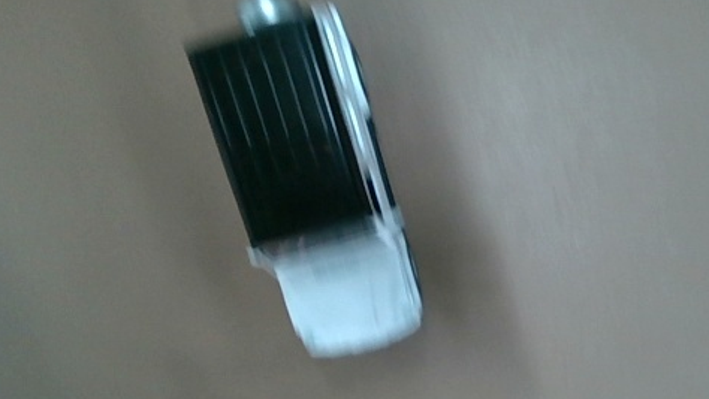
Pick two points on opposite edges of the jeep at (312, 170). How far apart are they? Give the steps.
Real size ~ 4.9 cm
Endpoints: (233, 195), (379, 150)
Apparent size = sqrt((379 - 233)**2 + (195 - 150)**2) = 153 px
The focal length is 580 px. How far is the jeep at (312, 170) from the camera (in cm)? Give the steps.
Depth = focal length * real size / apparent size = 580 * 4.9 / 153 = 18.6 cm
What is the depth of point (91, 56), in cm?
23.0
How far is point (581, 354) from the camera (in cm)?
25.3
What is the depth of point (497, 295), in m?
0.248
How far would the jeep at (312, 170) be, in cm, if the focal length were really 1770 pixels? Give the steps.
Depth = focal length * real size / apparent size = 1770 * 4.9 / 153 = 56.7 cm
